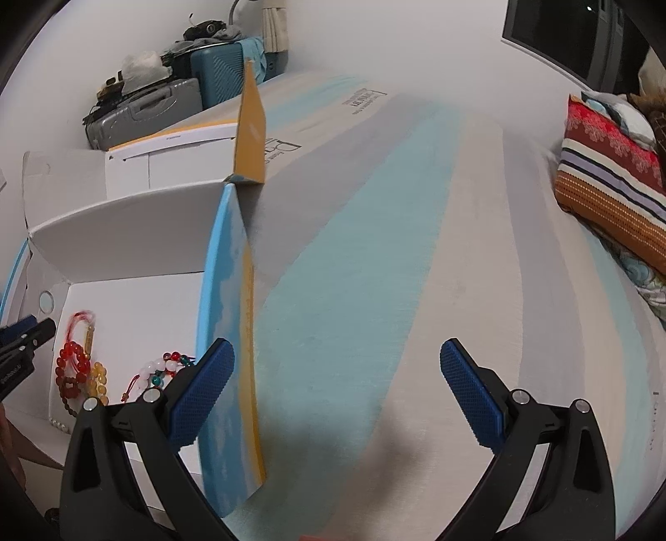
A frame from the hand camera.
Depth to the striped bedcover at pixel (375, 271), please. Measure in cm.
About 30.0cm.

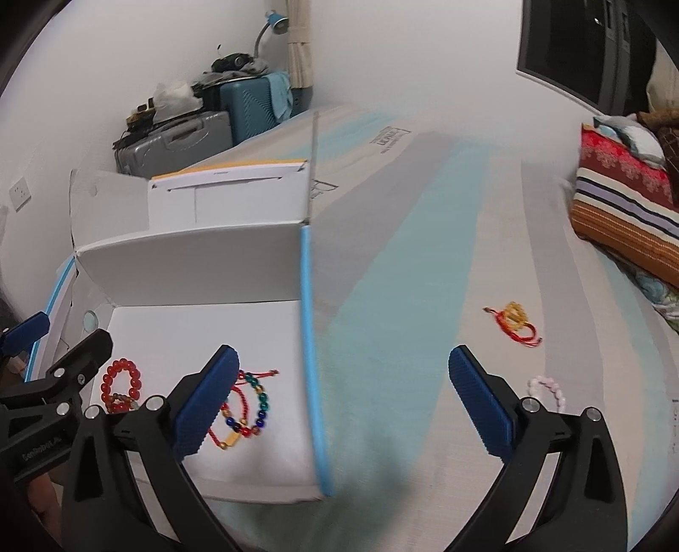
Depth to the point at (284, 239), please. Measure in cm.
About 25.7cm.

